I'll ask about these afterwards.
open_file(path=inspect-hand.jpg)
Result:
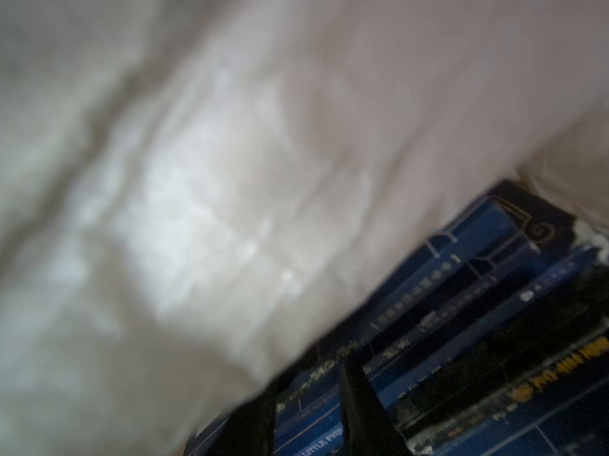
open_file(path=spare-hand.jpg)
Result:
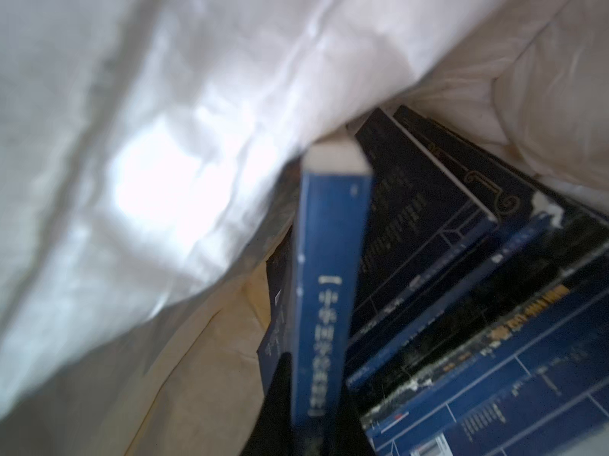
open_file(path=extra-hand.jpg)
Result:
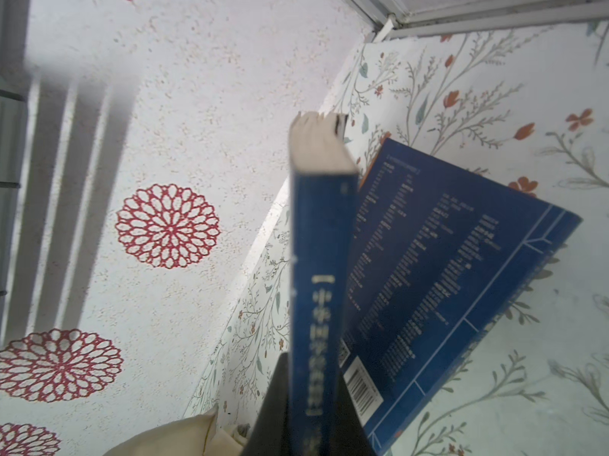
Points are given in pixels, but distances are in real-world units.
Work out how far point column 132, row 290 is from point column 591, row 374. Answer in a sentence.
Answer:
Going straight from point column 132, row 290 to point column 591, row 374 covers 624 millimeters.
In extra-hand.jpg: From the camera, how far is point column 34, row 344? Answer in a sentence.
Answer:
Point column 34, row 344 sits 501 millimeters from the camera.
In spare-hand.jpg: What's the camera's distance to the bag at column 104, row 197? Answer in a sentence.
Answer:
From where the picture was taken, the bag at column 104, row 197 is about 46 millimeters away.
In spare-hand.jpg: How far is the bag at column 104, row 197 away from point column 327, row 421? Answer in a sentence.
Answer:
In the real scene, the bag at column 104, row 197 and point column 327, row 421 are separated by 70 millimeters, point to point.
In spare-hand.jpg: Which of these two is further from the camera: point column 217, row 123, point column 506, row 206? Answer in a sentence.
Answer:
Checking point column 217, row 123 against point column 506, row 206, the farther from the camera turns out to be point column 506, row 206.
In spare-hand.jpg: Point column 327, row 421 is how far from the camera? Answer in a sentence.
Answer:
The depth of point column 327, row 421 is 68 millimeters.
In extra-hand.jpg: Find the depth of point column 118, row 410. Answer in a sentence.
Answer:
From where the picture was taken, point column 118, row 410 is about 654 millimeters away.
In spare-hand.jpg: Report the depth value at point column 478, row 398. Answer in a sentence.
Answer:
Point column 478, row 398 has a depth from the camera of 135 millimeters.
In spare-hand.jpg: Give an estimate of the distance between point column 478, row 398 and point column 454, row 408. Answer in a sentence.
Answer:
The actual distance between point column 478, row 398 and point column 454, row 408 is close to 14 millimeters.
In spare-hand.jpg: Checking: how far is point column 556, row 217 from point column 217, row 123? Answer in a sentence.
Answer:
Measured point to point, point column 556, row 217 and point column 217, row 123 are 122 millimeters apart.
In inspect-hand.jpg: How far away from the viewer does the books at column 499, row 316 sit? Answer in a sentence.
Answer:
The camera depth at the books at column 499, row 316 is 98 millimeters.
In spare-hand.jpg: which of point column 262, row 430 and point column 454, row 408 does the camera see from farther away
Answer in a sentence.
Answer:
Of the two, point column 262, row 430 and point column 454, row 408, the farther is point column 454, row 408.
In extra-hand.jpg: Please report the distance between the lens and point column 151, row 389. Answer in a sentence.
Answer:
The photo places point column 151, row 389 at a depth of 659 millimeters.
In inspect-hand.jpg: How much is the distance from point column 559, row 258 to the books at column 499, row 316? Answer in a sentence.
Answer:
The books at column 499, row 316 lie at a distance from point column 559, row 258 of about 28 millimeters.
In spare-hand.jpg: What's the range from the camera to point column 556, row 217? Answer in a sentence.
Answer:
Seen from the camera, point column 556, row 217 lies at a depth of 95 millimeters.
